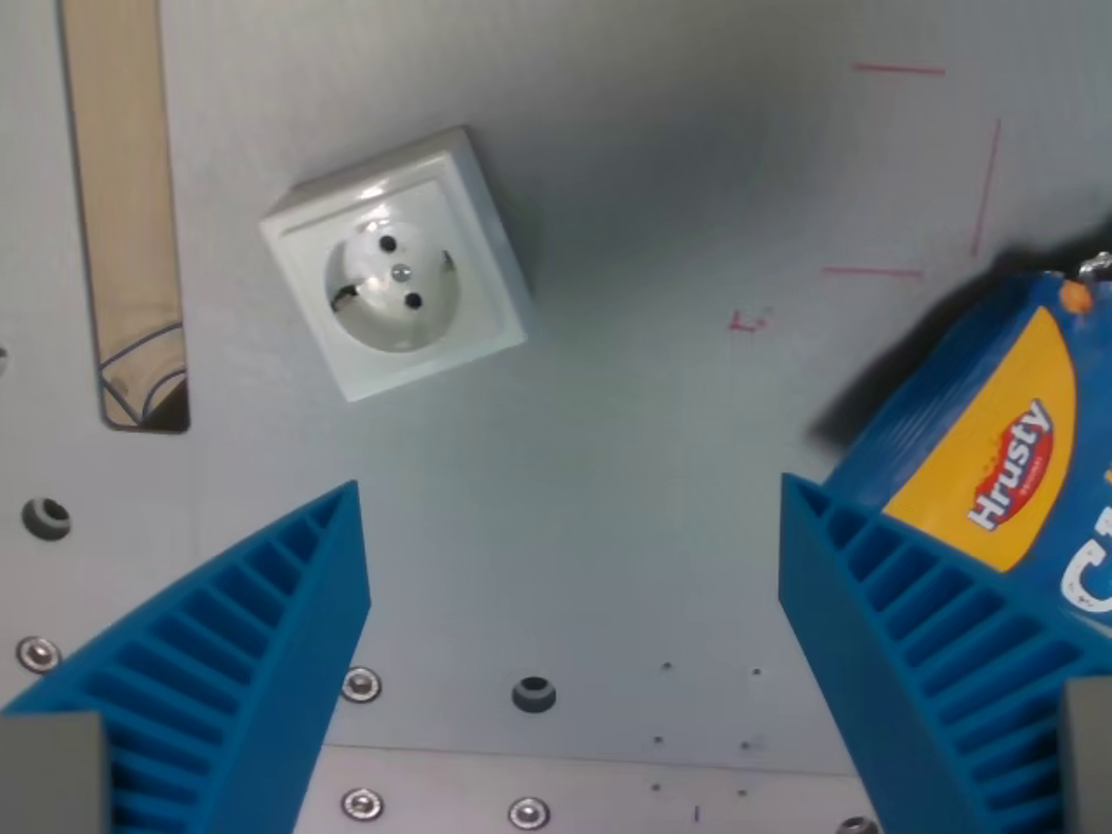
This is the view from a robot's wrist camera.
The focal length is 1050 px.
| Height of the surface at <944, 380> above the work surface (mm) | 30 |
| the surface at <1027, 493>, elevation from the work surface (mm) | 33 |
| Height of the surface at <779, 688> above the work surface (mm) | 0 |
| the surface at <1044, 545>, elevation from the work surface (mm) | 31 |
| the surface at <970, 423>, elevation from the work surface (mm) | 35 |
